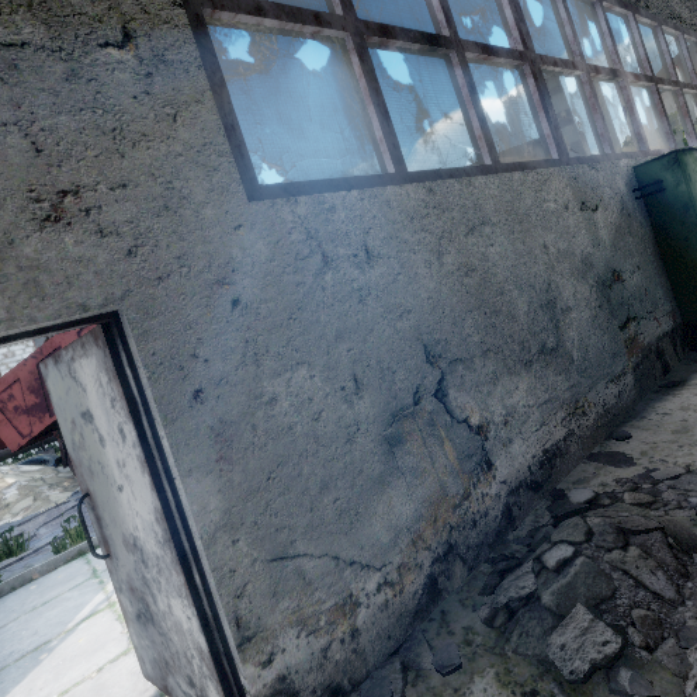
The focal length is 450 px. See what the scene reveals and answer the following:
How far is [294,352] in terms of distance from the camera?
96.5 inches

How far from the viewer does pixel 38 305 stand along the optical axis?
173 centimetres

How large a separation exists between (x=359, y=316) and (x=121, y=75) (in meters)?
1.78

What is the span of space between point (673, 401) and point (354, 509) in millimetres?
3894

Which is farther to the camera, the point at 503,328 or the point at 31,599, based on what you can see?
the point at 31,599

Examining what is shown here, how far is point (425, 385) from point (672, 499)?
179 centimetres

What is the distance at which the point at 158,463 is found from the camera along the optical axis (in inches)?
82.5

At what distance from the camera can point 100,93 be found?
6.50 ft

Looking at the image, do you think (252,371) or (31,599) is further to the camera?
(31,599)

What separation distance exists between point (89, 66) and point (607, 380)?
4.87 metres

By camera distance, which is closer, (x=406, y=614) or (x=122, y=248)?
(x=122, y=248)

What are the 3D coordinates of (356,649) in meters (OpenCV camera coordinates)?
(0.03, 1.57, 2.44)

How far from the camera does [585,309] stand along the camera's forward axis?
4.57m

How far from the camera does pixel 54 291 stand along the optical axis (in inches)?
69.8

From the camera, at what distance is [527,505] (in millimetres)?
3532

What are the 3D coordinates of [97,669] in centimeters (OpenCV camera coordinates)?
(-189, 240, 338)

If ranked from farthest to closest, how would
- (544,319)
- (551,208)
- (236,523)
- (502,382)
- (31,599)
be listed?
(31,599) → (551,208) → (544,319) → (502,382) → (236,523)

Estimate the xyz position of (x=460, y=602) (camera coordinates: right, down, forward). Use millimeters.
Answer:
(656, 1509, 2828)

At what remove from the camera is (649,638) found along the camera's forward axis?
2196 millimetres

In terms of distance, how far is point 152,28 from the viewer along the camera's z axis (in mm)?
2182

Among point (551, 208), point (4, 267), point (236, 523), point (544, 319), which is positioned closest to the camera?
point (4, 267)

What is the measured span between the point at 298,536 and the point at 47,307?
5.22 feet

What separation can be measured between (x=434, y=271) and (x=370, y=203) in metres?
0.70
